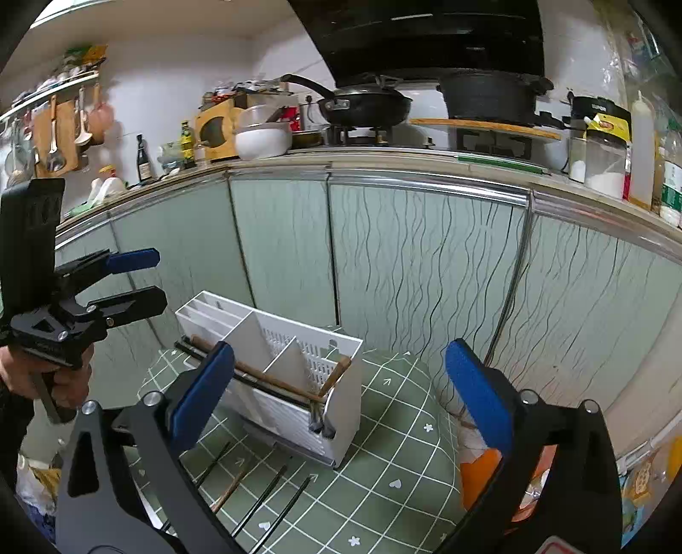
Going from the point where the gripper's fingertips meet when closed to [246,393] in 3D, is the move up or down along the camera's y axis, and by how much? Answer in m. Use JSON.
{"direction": "down", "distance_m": 0.093}

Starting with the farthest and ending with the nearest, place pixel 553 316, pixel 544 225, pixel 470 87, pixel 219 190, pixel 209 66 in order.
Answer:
pixel 209 66
pixel 219 190
pixel 470 87
pixel 553 316
pixel 544 225

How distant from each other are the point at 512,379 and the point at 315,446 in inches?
19.85

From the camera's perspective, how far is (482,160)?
422 mm

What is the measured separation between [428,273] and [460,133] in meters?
0.448

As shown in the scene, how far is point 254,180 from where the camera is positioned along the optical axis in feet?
2.491

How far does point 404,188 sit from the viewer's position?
499mm

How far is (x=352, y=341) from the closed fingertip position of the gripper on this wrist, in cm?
12.6

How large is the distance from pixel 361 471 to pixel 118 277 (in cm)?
80.7

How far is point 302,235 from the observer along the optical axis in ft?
2.405

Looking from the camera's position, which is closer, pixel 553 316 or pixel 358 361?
pixel 358 361

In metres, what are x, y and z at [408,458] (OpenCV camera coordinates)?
(0.096, 0.254, 0.284)

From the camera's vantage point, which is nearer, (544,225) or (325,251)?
(544,225)

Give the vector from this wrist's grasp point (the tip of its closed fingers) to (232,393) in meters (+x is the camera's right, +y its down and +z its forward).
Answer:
(-0.130, 0.110, 0.148)

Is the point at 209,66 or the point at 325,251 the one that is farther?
the point at 209,66

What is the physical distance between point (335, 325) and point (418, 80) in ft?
3.276

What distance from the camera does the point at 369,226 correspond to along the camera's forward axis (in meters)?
0.589

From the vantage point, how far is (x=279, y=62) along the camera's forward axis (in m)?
1.112

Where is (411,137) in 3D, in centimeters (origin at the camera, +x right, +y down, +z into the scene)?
(30.6, -56.3, 95.5)

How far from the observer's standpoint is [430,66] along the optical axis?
2.368ft

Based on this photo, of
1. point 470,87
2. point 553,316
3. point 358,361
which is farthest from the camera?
point 470,87

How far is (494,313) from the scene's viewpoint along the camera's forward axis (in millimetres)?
478

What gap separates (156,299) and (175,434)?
10.0cm

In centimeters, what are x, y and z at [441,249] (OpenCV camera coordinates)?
(21.1, -4.6, 50.5)

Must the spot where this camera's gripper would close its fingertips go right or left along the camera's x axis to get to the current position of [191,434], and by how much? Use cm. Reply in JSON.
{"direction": "left", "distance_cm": 4.9}

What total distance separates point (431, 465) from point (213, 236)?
914 millimetres

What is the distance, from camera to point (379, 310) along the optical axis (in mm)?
680
